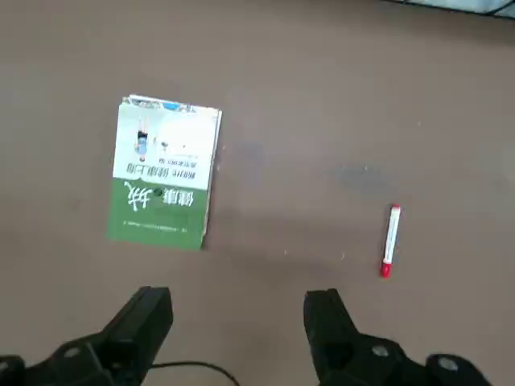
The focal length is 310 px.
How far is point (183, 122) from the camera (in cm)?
55.8
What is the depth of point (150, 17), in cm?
56.6
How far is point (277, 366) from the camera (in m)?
0.63
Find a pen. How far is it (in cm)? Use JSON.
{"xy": [389, 240], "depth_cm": 59.9}
